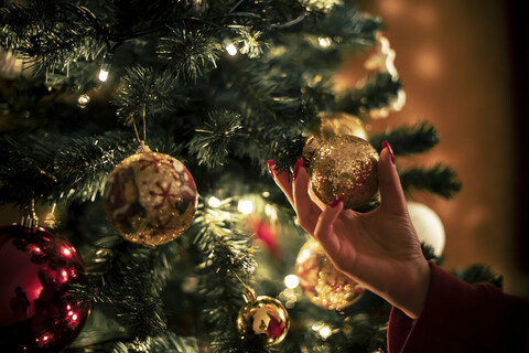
I'd like to know the width of the gold christmas bauble located at 150,198. Report lengths in centimetres. Answer in a sentence. Answer: It's about 7.2 cm across.
How far from the camera would you say the gold christmas bauble located at 150,198 is (centimetres)? Tell me briefly. Answer: About 36.9 cm from the camera.
